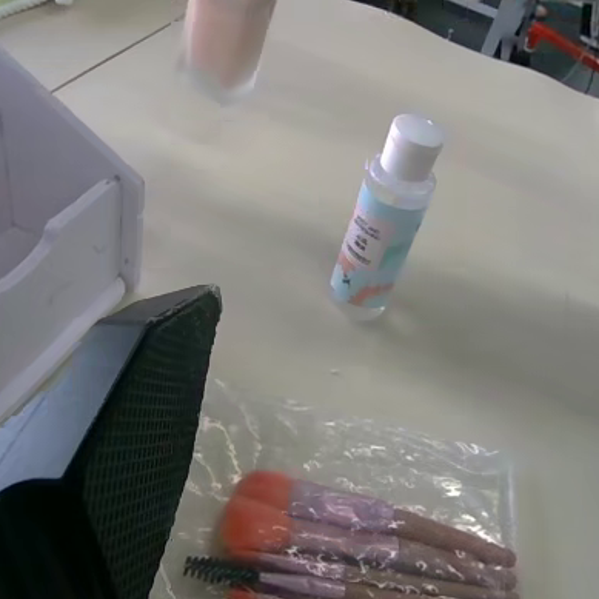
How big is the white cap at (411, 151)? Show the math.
Actual span ≈ 2.7 cm
Endpoints: (402, 179), (422, 118)
Span in pixels = √((422 - 402)² + (179 - 118)²) = 64 px
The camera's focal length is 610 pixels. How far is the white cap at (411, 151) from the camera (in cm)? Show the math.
Distance from the camera = focal length · actual span / span in pixels = 610 · 2.7 / 64 = 25.7 cm
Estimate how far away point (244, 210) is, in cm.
34.1
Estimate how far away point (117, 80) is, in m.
0.406
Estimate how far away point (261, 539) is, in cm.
21.0
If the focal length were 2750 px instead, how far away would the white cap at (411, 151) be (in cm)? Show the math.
Distance from the camera = focal length · actual span / span in pixels = 2750 · 2.7 / 64 = 116.0 cm
